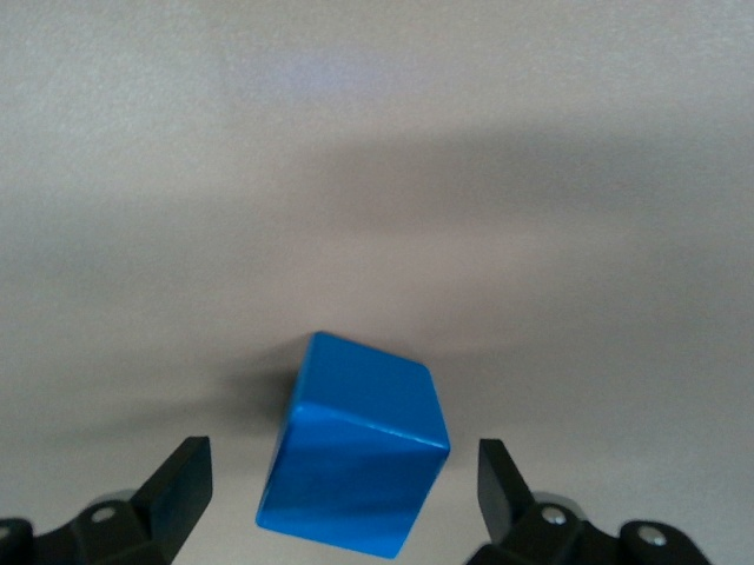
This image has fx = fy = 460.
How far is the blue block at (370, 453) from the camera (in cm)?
13.8
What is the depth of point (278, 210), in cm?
15.9
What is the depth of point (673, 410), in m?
0.193
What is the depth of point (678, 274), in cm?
17.2
